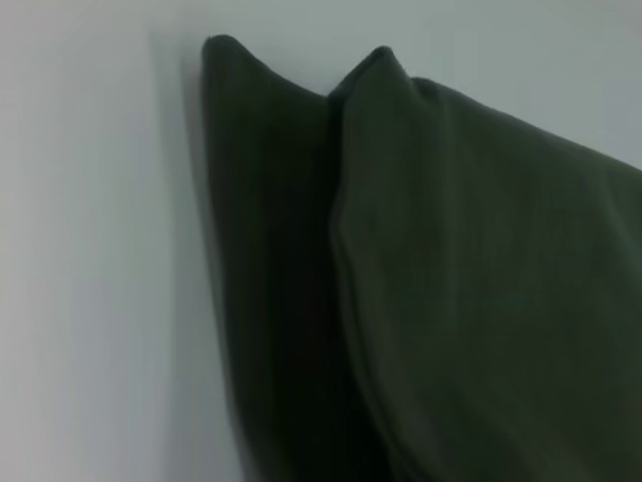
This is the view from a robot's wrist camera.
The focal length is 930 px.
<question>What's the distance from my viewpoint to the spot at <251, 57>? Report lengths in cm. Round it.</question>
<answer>27 cm</answer>
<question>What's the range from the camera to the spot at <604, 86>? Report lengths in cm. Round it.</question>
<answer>41 cm</answer>
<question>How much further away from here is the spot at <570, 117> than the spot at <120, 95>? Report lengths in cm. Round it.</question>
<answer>14 cm</answer>
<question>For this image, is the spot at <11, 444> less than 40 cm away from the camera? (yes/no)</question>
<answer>yes</answer>
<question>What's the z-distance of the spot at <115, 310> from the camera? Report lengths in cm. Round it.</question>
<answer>21 cm</answer>
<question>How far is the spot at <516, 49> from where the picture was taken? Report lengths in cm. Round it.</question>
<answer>38 cm</answer>
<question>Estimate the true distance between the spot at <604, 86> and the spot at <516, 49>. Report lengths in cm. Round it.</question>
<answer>6 cm</answer>
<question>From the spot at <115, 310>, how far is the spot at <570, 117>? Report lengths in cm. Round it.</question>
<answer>24 cm</answer>
